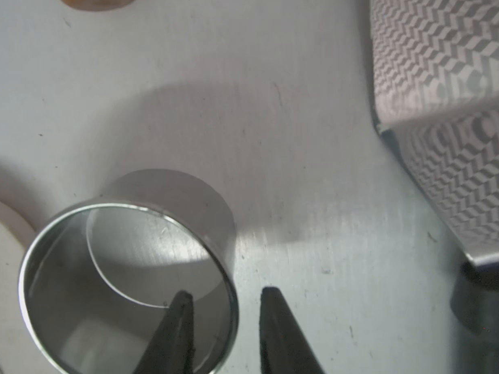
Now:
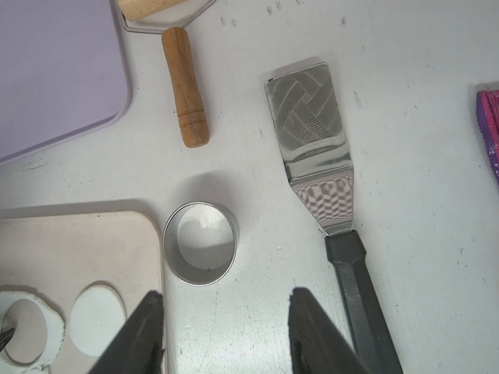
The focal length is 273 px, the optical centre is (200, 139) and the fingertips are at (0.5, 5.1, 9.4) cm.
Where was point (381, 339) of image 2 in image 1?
out of view
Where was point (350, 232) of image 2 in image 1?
out of view
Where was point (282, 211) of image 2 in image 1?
[344, 191]
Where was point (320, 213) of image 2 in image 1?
[452, 206]
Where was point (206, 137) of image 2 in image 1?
out of view
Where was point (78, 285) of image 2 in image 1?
out of view
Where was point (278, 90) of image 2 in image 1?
out of view
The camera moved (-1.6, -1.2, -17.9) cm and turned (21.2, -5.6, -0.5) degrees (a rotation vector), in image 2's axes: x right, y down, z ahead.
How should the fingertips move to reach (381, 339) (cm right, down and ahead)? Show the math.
Match in image 1: out of view, so can't triangulate
Depth by eye ~ 21.9 cm
Right of the camera ~ 14.5 cm
Down from the camera ~ 15.0 cm
From the fingertips = (right, down, depth) - fingertips = (14.5, 15.0, 21.9) - (0.5, 5.1, 9.4) = (14.0, 9.9, 12.5) cm
Between the fingers? no
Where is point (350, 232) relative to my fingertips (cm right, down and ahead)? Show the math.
Match in image 1: out of view, so can't triangulate
Depth by eye ~ 23.6 cm
Right of the camera ~ 12.9 cm
Down from the camera ~ 7.5 cm
From the fingertips = (right, down, depth) - fingertips = (12.9, 7.5, 23.6) - (0.5, 5.1, 9.4) = (12.4, 2.4, 14.2) cm
Between the fingers? no
